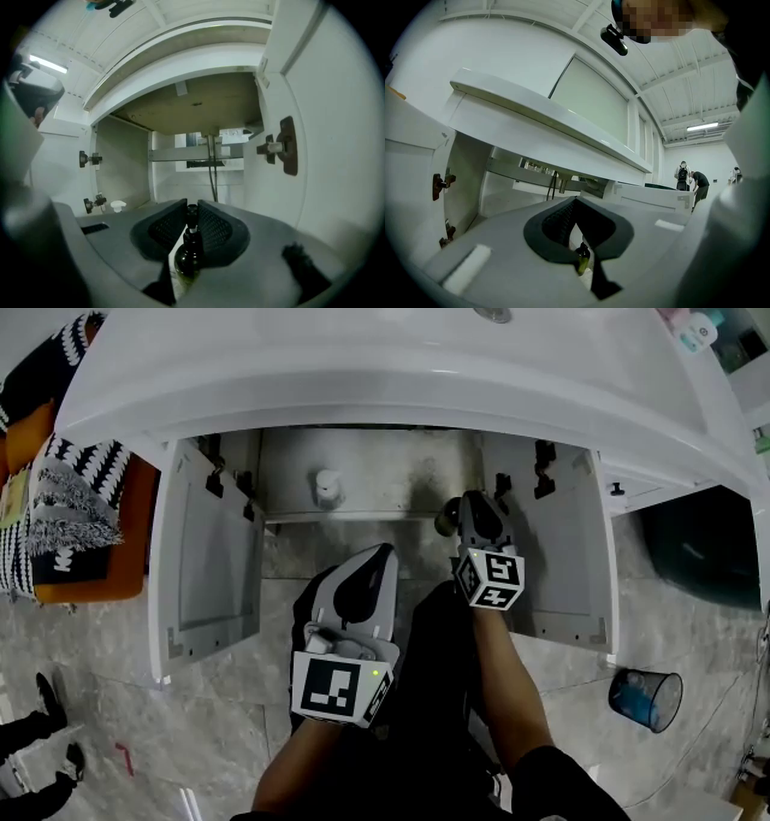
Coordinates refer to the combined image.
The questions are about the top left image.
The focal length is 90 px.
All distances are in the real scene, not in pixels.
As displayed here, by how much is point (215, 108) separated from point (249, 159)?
7.12 inches

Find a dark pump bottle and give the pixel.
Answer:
[190, 251]

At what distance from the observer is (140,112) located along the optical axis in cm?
23.4

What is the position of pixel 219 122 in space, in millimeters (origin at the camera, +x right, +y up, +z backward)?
(98, 120, -311)

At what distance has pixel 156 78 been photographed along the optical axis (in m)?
0.139

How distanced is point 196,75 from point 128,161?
52.8cm

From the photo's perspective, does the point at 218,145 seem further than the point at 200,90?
Yes

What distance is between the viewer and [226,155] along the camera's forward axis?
495 millimetres

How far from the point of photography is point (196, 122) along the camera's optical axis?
1.026 feet

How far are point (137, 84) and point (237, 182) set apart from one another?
2.097 feet

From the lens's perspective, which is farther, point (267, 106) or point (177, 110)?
point (177, 110)

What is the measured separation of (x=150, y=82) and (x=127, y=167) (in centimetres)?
46.6

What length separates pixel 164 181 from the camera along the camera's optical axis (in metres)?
0.645

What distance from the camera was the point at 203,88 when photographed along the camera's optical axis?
6.77 inches

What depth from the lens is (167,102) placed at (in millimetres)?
206

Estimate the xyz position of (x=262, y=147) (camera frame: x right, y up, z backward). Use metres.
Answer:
(0.116, 0.014, -0.128)

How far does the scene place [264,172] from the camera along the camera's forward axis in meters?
0.149

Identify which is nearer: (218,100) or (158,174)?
(218,100)
